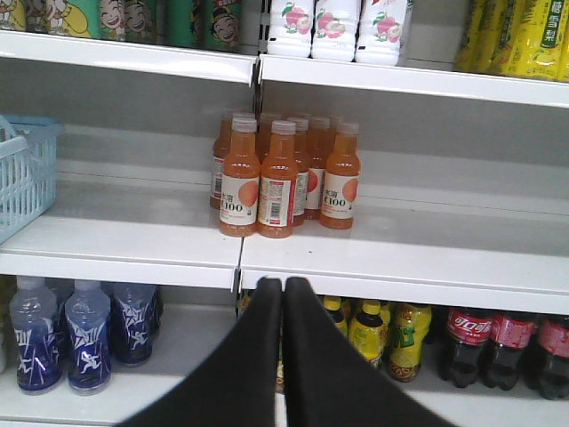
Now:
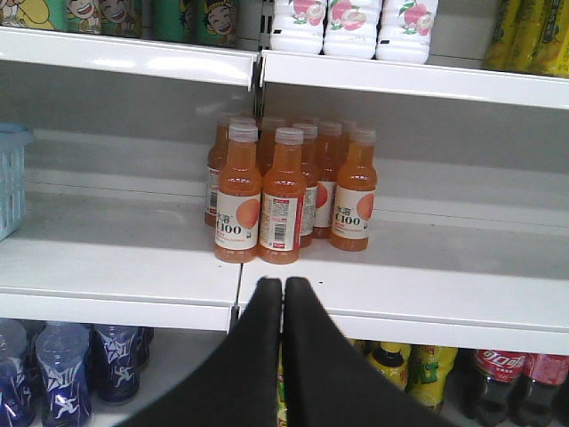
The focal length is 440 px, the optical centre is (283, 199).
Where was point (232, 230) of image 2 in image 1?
[235, 208]
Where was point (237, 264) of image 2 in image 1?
[239, 238]
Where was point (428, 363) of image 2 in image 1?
[406, 328]
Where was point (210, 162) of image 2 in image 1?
[215, 152]
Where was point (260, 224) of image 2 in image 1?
[258, 204]
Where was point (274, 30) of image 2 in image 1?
[270, 38]
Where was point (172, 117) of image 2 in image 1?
[181, 114]
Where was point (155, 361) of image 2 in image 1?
[165, 331]
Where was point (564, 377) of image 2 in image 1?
[527, 341]
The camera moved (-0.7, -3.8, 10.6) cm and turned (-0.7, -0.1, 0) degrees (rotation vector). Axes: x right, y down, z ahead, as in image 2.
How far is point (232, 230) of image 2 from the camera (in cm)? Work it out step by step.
Match in image 1: (235, 208)
Lens distortion: small
Corrected for the turn = (235, 208) rotated by (0.7, 0.1, 0) degrees = (236, 203)
Disparity in y = 203 - 230 = -27 px
Pixels from centre = 203 - 199 = 4 px
Depth = (focal length * move down - pixels from centre * move ahead) / disparity = (440 * (-3.8) - 4 * 10.6) / (-27) = (-1672 - 42.4) / (-27) = -1714.4 / (-27) = 63.5 cm
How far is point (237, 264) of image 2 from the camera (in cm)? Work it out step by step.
Match in image 1: (239, 238)
Lens distortion: small
Corrected for the turn = (239, 238) rotated by (0.7, 0.1, 0) degrees = (240, 233)
Disparity in y = 233 - 264 = -31 px
Pixels from centre = 233 - 199 = 34 px
Depth = (focal length * move down - pixels from centre * move ahead) / disparity = (440 * (-3.8) - 34 * 10.6) / (-31) = (-1672 - 360.4) / (-31) = -2032.4 / (-31) = 65.6 cm
